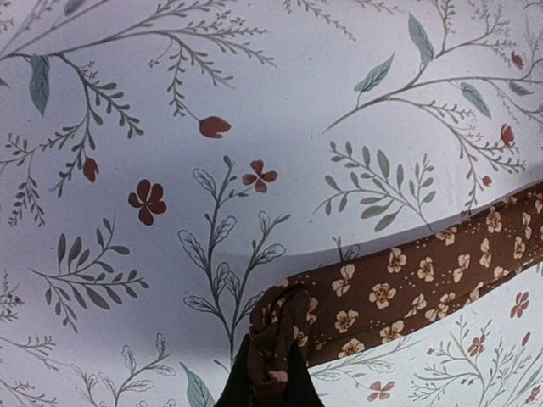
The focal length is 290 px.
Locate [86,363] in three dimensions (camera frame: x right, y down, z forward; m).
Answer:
(-0.090, 0.081, 0.108)

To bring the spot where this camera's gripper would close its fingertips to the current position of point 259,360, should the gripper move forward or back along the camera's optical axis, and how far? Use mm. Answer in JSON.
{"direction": "back", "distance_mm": 20}

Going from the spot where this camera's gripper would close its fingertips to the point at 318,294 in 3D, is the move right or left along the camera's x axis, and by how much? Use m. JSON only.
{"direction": "right", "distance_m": 0.018}

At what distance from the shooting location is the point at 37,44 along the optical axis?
10.7 cm

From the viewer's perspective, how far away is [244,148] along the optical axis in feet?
0.36

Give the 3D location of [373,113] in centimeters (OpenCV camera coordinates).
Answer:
(4.3, -3.5, 11.0)

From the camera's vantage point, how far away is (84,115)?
0.353 feet

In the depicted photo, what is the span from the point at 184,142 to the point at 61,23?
0.11 m

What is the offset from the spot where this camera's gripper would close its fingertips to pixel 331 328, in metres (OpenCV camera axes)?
(0.024, -0.002, 0.010)

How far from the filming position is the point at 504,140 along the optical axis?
0.366ft

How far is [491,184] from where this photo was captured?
0.11 metres

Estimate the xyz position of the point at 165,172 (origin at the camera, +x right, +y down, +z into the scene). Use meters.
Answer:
(-0.041, -0.011, 0.109)

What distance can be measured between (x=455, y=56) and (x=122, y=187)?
6.53 inches

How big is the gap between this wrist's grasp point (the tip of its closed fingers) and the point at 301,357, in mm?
21

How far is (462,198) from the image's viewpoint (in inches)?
4.37

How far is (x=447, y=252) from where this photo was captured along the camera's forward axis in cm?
10.5

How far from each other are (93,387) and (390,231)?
0.532 feet

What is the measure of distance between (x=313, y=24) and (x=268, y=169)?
6.8 centimetres

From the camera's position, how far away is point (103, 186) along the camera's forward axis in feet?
0.35

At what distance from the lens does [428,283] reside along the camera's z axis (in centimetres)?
10.5

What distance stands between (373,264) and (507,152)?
96 millimetres

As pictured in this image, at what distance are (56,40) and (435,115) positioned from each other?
7.51 inches
